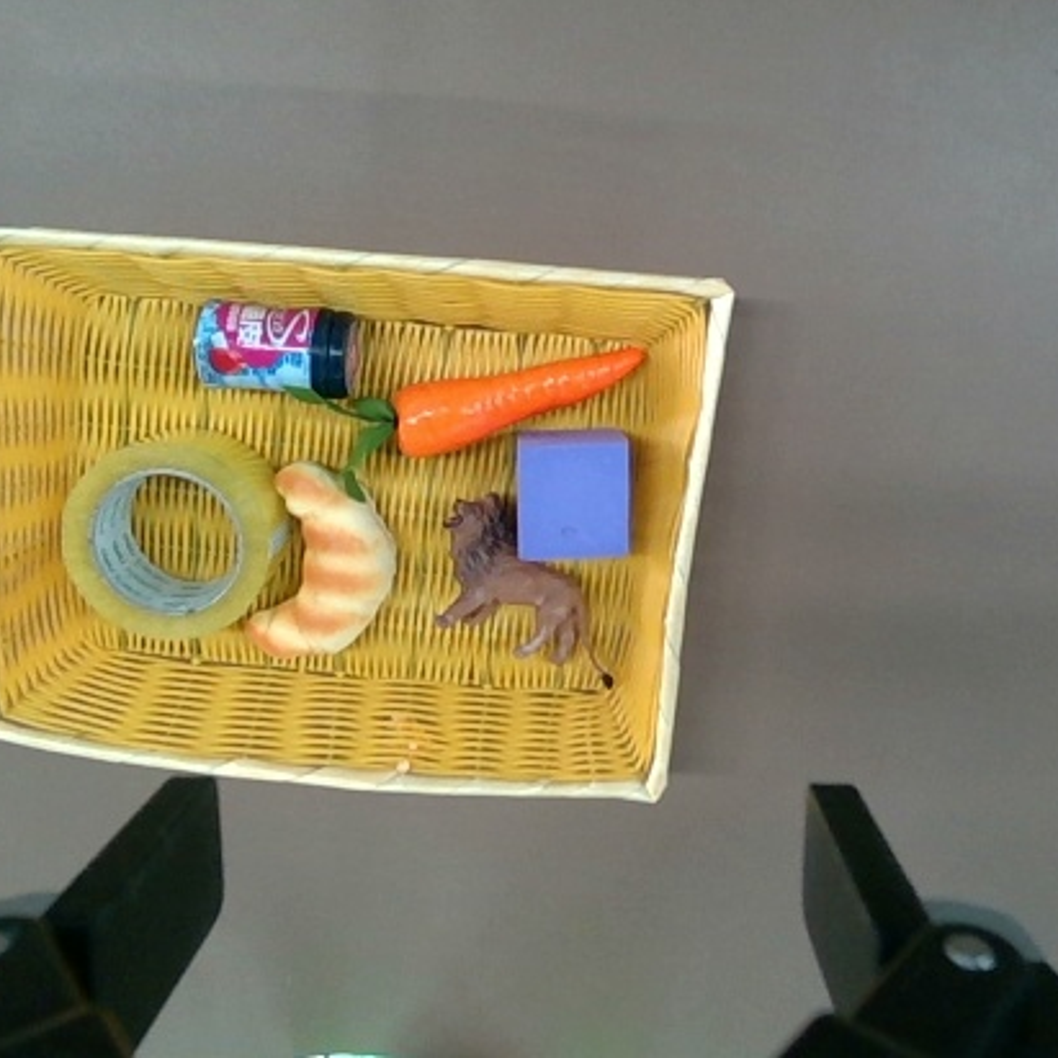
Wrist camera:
To keep the tape in view, which half of the photo should you cover, the left or right?
1: right
2: left
1: right
Pushed sideways the short way to the frame's border, which border does the tape hit, left or right?
1: left
2: right
1: left
If a level laser beam moves downward across the image from its top, which of the tape or the toy carrot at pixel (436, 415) does it cross first?
1: the tape
2: the toy carrot
2: the toy carrot
Which of the tape or the purple cube at pixel (572, 472) would leave less free room in a box after being packed?
1: the purple cube
2: the tape
2: the tape
